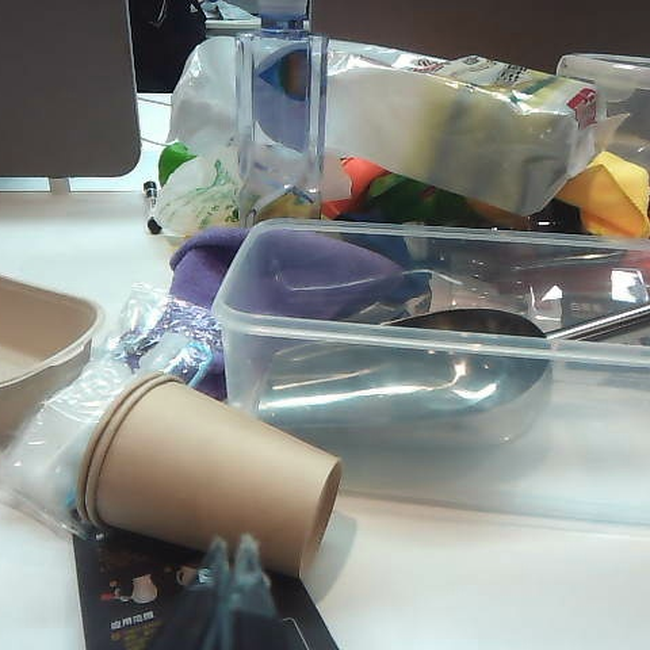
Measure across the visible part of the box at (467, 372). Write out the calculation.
True size ≈ 16.5 cm
Edges: (458, 505), (477, 231)
Size in pixels = √((477 - 458)² + (505 - 231)²) = 275 px
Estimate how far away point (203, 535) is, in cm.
25.7
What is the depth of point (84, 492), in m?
0.265
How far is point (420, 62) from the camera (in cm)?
45.0
